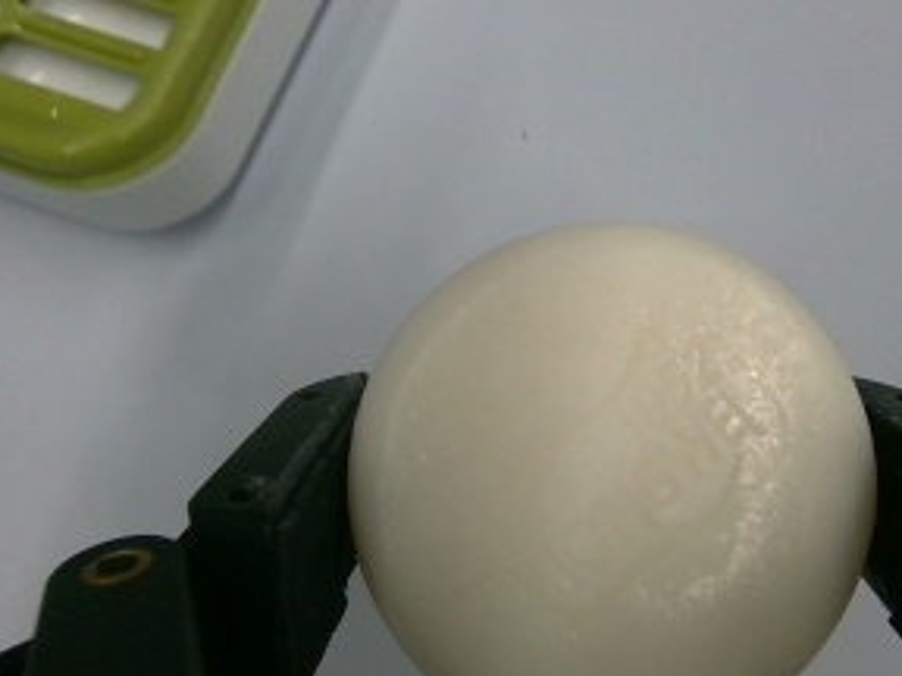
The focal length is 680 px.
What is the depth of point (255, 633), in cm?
6.8
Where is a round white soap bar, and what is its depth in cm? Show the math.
Location: (615, 461)
Endpoints: (352, 486), (872, 486)
Span in pixels = 872 - 352 = 520 px
True span ≈ 6.0 cm
Depth = focal length · true span / span in pixels = 680 · 6.0 / 520 = 7.8 cm
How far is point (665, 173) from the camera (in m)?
0.162
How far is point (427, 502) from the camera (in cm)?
7.5
